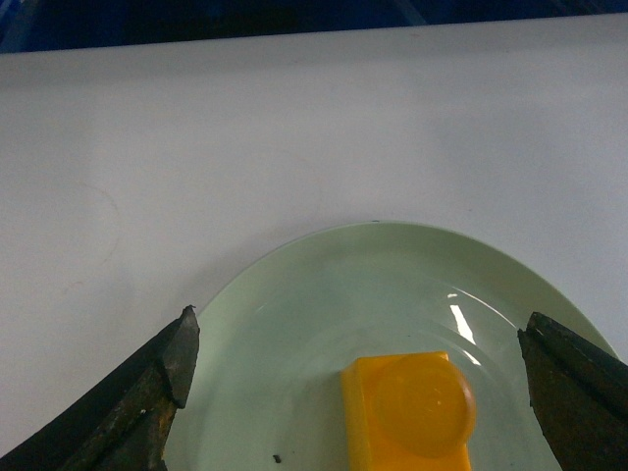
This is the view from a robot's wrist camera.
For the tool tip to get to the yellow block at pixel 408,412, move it 0.01 m to the right, 0.02 m down and 0.01 m back.
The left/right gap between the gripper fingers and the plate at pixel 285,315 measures 0.02 m to the left.
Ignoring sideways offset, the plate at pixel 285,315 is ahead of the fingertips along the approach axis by 0.05 m.
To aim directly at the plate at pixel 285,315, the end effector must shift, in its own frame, down.
